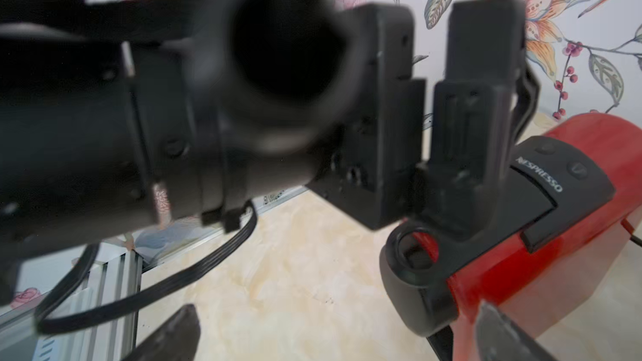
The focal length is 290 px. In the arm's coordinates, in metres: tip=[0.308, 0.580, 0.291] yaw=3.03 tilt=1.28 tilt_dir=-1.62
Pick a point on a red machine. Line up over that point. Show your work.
Red machine: pixel (593, 165)
Where the gripper would land: below the picture
Gap right in the picture: about 0.162 m
Gap up in the picture: about 0.105 m
Picture right, in the arm's axes = (cos(yaw), sin(yaw)) = (cos(3.03), sin(3.03)) = (-0.994, 0.111)
Picture up, in the arm's axes = (-sin(yaw), cos(yaw)) = (-0.111, -0.994)
Move = gap right * picture right + gap up * picture up = 0.162 * (-0.994, 0.111) + 0.105 * (-0.111, -0.994) = (-0.173, -0.086) m
New position = tip + move = (0.308, 0.580) + (-0.173, -0.086) = (0.135, 0.494) m
Length of the move = sqrt((-0.173)^2 + (-0.086)^2) = 0.193 m
Lined up to begin with (within 0.02 m)? 0.193 >= 0.02, so no
